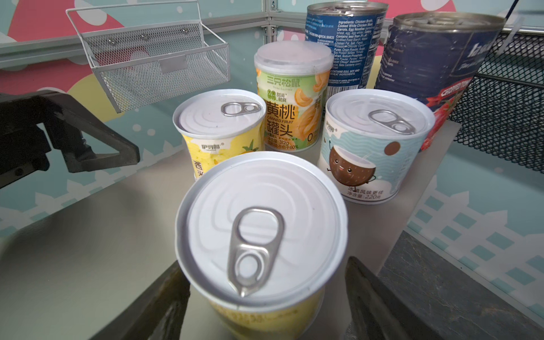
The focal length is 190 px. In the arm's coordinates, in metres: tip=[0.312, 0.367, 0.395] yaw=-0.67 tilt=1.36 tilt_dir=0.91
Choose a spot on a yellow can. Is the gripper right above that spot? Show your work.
Yellow can: at (218, 119)
Going straight down, the gripper lands at: (265, 271)
Offset right in the image ≈ -0.036 m
Offset up in the image ≈ 0.094 m
Image right, in the arm's axes = (cos(yaw), sin(yaw)) = (cos(-0.67), sin(-0.67)) = (0.784, -0.621)
Image up, in the arm's axes = (-sin(yaw), cos(yaw)) = (0.621, 0.784)
Move = offset right * image right + offset up * image up = -0.036 * (0.784, -0.621) + 0.094 * (0.621, 0.784) = (0.030, 0.096) m
New position = tip + move = (0.312, 0.367) + (0.030, 0.096) = (0.342, 0.463) m
Distance to move = sqrt(0.030^2 + 0.096^2) = 0.101 m
Lined up (within 0.02 m)? 0.101 >= 0.02, so no
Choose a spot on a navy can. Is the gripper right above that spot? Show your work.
Navy can: at (439, 45)
Going straight down, the gripper lands at: (265, 271)
Offset right in the image ≈ 0.132 m
Offset up in the image ≈ 0.120 m
Image right, in the arm's axes = (cos(yaw), sin(yaw)) = (cos(-0.67), sin(-0.67)) = (0.784, -0.621)
Image up, in the arm's axes = (-sin(yaw), cos(yaw)) = (0.621, 0.784)
Move = offset right * image right + offset up * image up = 0.132 * (0.784, -0.621) + 0.120 * (0.621, 0.784) = (0.178, 0.012) m
New position = tip + move = (0.312, 0.367) + (0.178, 0.012) = (0.490, 0.379) m
Distance to move = sqrt(0.178^2 + 0.012^2) = 0.178 m
Lined up (within 0.02 m)? 0.178 >= 0.02, so no
